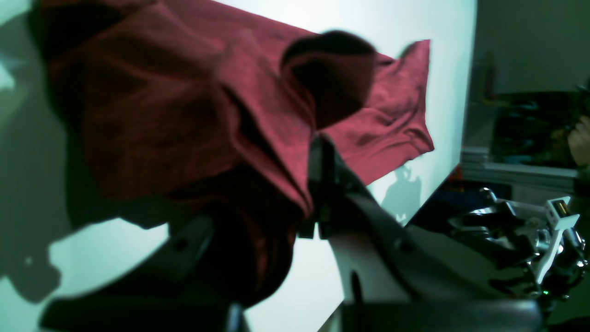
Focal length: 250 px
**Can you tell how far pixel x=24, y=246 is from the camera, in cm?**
It's roughly 11.4 cm from the lens.

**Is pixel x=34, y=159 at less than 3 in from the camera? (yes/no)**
No

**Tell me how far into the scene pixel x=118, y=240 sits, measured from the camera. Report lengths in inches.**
I'd say 5.6 in.

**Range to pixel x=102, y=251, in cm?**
It's roughly 13.7 cm from the lens.

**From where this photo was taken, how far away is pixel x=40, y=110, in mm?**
About 114 mm.

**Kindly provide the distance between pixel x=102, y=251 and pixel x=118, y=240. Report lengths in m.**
approx 0.009 m

